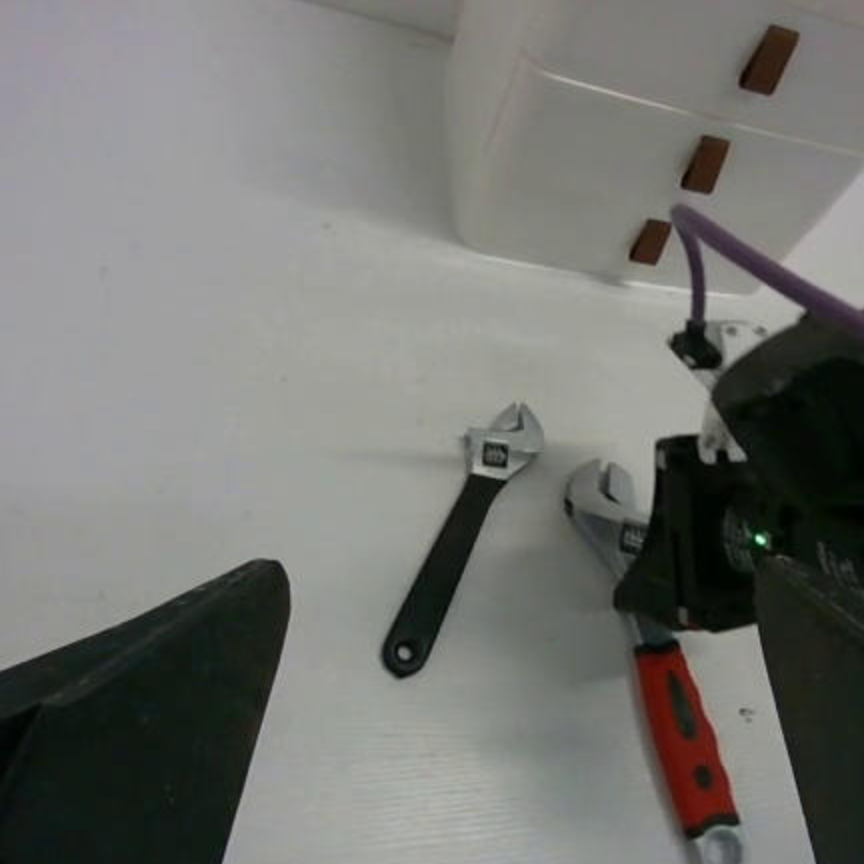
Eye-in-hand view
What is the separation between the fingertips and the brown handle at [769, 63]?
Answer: 411 mm
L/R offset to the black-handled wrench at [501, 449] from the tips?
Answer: left 23 mm
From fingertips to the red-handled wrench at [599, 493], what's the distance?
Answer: 336 mm
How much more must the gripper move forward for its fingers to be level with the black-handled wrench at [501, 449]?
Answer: 240 mm
